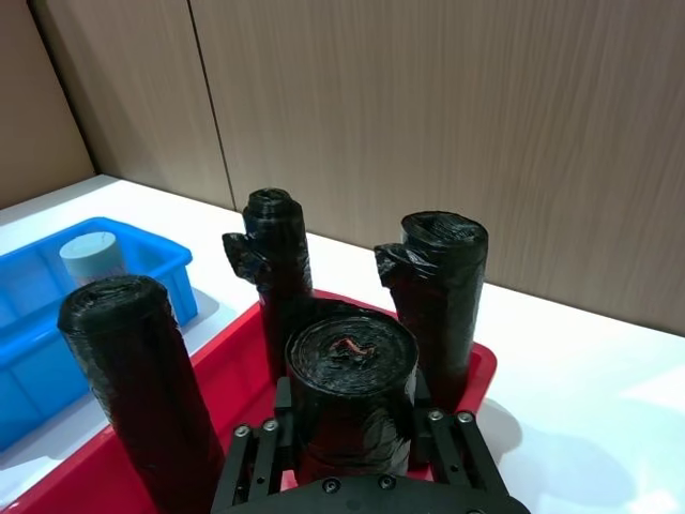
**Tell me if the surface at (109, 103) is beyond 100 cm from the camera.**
no

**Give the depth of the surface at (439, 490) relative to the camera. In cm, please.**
10.8 cm from the camera.

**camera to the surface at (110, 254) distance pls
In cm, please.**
Its depth is about 39.8 cm.

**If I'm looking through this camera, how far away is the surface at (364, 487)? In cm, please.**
Roughly 10.9 cm.

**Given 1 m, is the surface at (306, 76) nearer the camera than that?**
yes

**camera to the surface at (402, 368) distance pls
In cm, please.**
About 13.0 cm from the camera.

